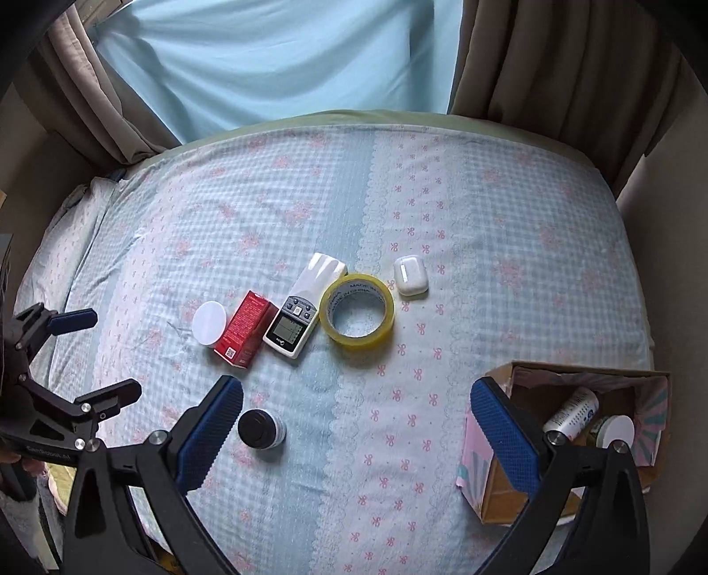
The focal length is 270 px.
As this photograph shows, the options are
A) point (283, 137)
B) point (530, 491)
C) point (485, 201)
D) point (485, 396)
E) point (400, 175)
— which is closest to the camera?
point (530, 491)

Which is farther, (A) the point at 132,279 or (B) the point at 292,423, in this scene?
(A) the point at 132,279

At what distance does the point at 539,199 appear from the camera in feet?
1.31

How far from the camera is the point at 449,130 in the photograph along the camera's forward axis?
0.46 meters

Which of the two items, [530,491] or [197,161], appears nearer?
[530,491]

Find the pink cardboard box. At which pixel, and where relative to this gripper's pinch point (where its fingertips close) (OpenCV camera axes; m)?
(482, 463), offset (0.130, 0.128, 0.091)

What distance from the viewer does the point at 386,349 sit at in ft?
1.17

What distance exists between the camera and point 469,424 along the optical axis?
0.29m

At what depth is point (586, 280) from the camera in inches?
13.16

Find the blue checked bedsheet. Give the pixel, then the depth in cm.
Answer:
(509,274), 36.1 cm

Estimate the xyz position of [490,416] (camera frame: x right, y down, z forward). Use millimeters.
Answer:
(53, 44, 90)

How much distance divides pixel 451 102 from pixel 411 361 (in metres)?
0.66

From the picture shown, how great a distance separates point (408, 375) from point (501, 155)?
0.47 meters

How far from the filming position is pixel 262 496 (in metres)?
0.30

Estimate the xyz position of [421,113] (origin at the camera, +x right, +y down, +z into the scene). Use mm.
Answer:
(163, -460, 529)

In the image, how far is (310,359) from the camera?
1.209 feet

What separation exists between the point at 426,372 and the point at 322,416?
149 millimetres

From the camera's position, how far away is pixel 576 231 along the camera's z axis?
366 mm

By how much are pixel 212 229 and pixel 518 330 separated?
565mm
